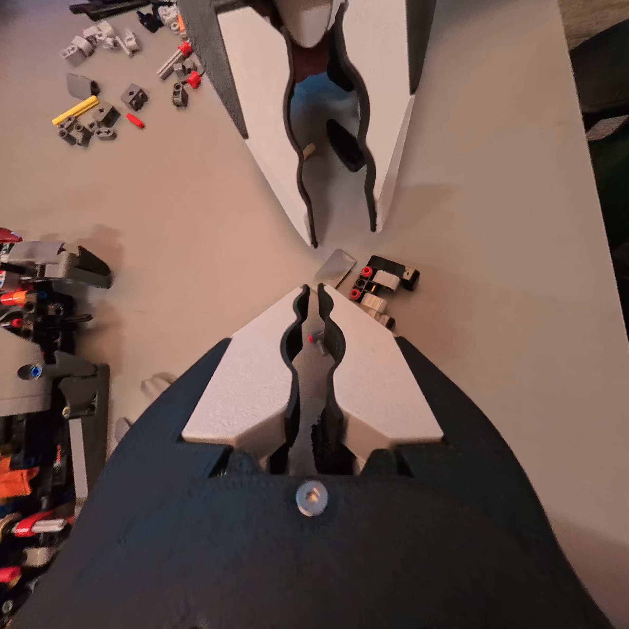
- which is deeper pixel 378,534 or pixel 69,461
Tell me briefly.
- Pixel 69,461 is deeper.
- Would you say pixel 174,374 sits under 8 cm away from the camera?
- no
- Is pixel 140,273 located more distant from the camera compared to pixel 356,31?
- yes
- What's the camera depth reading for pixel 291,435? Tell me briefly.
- Looks like 8 cm.
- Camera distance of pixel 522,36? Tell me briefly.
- Maybe 19 cm.
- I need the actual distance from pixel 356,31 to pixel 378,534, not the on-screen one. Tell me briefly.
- Looks like 16 cm.
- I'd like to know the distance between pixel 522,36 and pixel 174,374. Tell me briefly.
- 34 cm or so.
